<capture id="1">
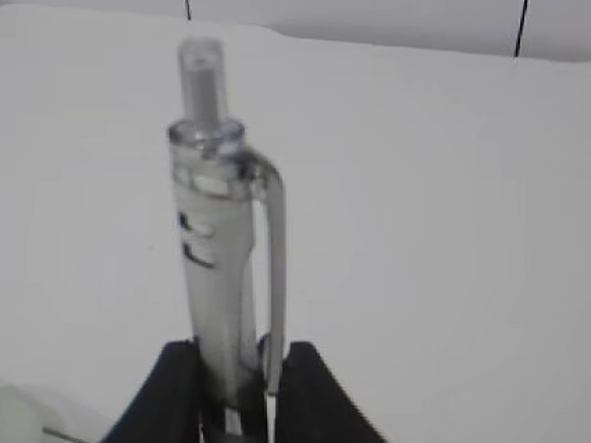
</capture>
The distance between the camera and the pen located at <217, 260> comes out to 104 millimetres.
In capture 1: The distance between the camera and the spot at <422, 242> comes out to 517 millimetres.
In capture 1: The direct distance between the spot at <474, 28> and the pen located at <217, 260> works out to 750 millimetres.
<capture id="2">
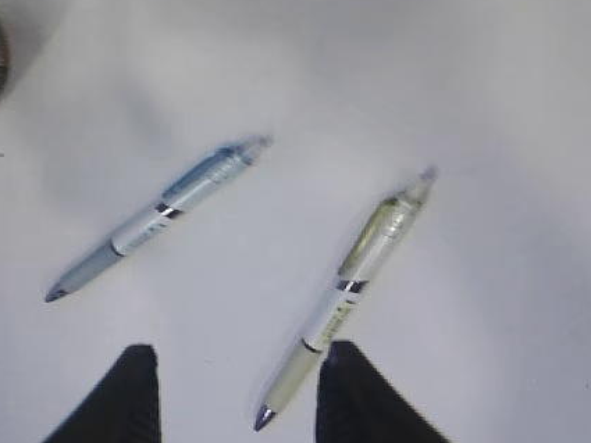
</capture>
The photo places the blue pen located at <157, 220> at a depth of 334 millimetres.
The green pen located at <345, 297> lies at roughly 314 millimetres from the camera.
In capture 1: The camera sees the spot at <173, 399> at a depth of 95 millimetres.
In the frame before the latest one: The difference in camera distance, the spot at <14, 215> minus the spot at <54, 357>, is 125 millimetres.
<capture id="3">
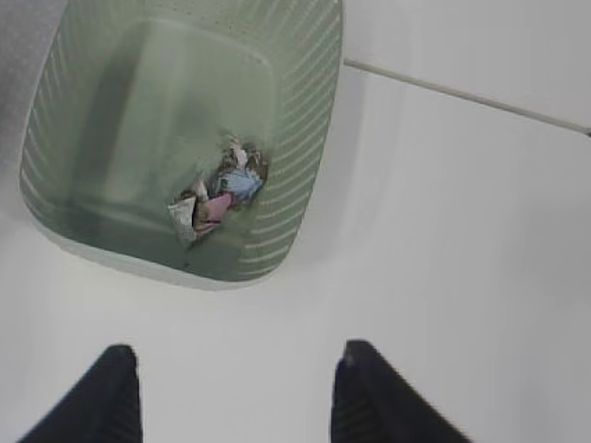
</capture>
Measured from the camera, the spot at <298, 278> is 451 millimetres away.
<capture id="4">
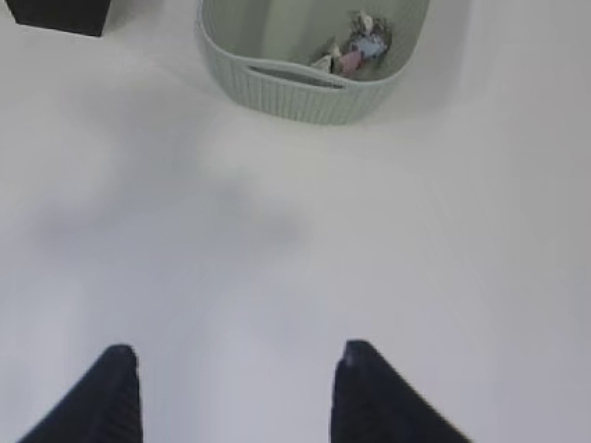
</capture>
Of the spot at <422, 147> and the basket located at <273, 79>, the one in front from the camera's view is the basket located at <273, 79>.
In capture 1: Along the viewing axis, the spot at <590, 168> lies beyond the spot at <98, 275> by 94 millimetres.
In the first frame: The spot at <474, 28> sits 787 millimetres from the camera.
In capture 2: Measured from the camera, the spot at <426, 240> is 310 millimetres away.
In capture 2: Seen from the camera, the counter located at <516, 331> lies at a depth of 306 millimetres.
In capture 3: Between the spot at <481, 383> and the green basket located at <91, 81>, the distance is 327 millimetres.
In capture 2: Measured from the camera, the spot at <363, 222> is 316 millimetres away.
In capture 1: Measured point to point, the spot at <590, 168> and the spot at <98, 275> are 407 millimetres apart.
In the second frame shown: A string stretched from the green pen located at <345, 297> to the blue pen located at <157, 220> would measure 100 millimetres.
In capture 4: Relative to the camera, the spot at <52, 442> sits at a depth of 84 millimetres.
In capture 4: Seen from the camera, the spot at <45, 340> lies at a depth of 467 millimetres.
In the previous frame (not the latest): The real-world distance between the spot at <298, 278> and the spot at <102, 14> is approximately 210 millimetres.
